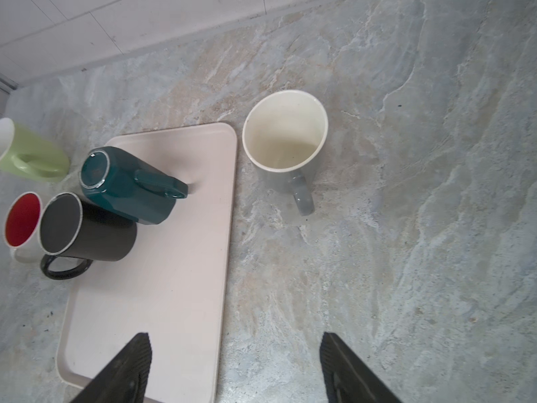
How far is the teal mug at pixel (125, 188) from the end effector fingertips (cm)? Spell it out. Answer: Twenty-five centimetres.
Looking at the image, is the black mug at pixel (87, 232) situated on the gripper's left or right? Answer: Left.
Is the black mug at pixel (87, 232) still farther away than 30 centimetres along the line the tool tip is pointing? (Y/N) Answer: N.
